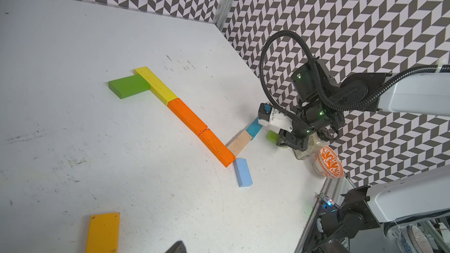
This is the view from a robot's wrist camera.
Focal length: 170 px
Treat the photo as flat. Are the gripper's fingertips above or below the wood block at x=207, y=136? below
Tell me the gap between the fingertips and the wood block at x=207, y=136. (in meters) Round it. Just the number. 0.30
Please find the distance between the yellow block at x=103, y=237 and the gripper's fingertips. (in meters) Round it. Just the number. 0.22
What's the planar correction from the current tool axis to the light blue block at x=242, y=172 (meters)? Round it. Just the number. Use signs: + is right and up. [-0.01, -0.13]
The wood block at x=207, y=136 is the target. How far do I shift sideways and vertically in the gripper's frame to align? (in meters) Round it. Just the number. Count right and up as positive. [-0.09, -0.06]
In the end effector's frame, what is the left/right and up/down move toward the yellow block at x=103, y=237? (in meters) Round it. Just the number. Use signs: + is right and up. [-0.18, -0.10]
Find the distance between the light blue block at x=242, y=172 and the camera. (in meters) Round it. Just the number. 0.38
